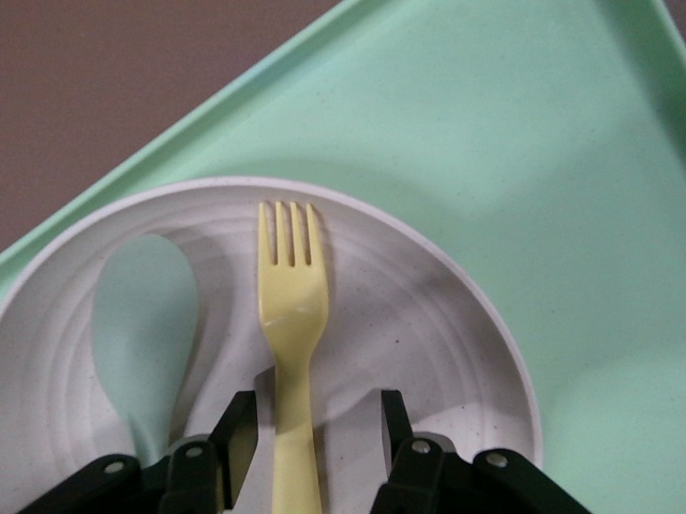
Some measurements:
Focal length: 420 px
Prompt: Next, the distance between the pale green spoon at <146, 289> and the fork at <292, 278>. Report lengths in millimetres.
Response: 49 millimetres

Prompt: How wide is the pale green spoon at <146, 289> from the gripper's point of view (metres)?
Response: 0.03 metres

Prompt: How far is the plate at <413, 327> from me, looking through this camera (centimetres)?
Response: 16 centimetres

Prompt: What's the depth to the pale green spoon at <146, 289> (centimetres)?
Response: 14 centimetres

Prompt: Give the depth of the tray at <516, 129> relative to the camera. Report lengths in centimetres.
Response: 15 centimetres

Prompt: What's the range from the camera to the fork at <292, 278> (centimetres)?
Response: 15 centimetres

